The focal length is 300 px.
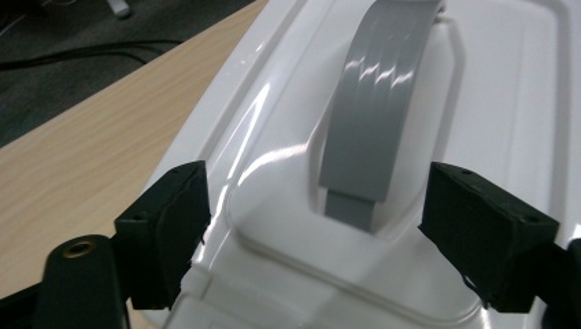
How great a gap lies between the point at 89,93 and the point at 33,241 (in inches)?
45.69

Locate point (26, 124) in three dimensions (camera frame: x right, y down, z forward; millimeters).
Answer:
(-1029, -159, 1150)

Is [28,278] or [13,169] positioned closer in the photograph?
[28,278]

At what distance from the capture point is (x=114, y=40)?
132.8 cm

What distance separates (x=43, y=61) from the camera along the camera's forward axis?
4.278 ft

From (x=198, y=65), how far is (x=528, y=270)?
0.348 m

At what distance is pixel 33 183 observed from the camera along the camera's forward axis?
287 millimetres

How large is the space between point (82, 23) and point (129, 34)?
0.892ft

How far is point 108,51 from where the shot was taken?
4.260ft

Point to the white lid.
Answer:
(506, 103)

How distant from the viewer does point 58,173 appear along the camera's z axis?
289 mm

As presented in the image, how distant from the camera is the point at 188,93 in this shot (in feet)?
1.060

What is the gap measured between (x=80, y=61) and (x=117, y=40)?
0.587 ft

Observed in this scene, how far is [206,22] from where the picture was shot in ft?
4.402

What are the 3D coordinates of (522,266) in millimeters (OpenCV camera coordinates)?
(51, 22, 64)

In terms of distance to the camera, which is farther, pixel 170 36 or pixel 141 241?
pixel 170 36

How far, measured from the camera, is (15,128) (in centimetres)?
114.5

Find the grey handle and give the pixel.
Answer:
(380, 108)

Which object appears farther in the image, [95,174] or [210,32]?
[210,32]
